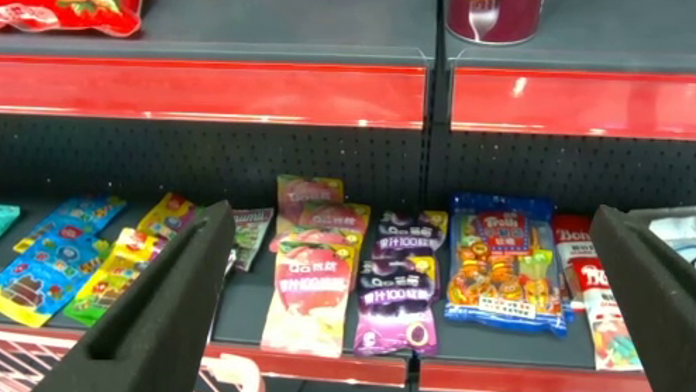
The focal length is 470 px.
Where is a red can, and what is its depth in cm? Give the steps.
Pixel: (496, 4)
Endpoints: (448, 11), (540, 11)
Span in pixels = 540 - 448 = 92 px
Actual span ≈ 6.6 cm
Depth = focal length * actual span / span in pixels = 470 * 6.6 / 92 = 33.7 cm
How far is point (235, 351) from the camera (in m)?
0.624
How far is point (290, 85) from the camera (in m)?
0.356
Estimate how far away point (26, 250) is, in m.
0.764
